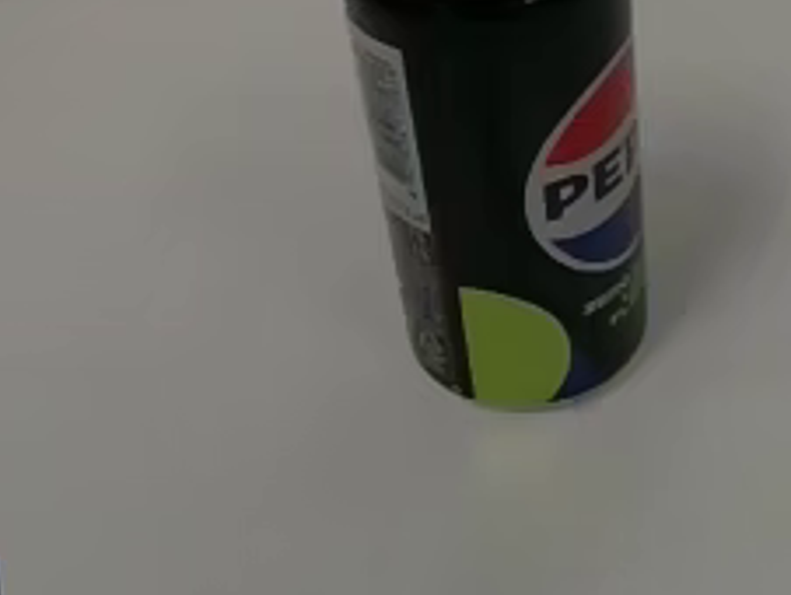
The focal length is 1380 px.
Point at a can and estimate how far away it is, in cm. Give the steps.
Location: (498, 124)
Edges: (371, 142), (638, 113)
Span in pixels = √((638 − 371)² + (142 − 113)²) = 269 px
Real span ≈ 5.0 cm
Distance from the camera = focal length × real span ÷ span in pixels = 1380 × 5.0 ÷ 269 = 25.7 cm
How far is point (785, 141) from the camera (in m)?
0.351
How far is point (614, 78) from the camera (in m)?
0.248
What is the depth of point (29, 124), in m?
0.392
